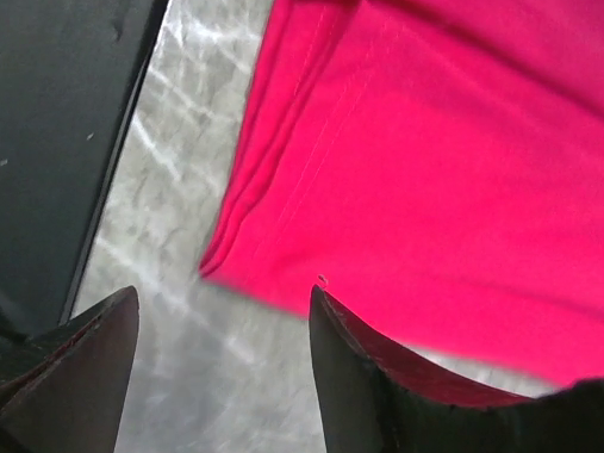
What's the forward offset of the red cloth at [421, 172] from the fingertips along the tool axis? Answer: 0.074 meters
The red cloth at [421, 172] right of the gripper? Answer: yes
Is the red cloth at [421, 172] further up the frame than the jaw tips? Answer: yes
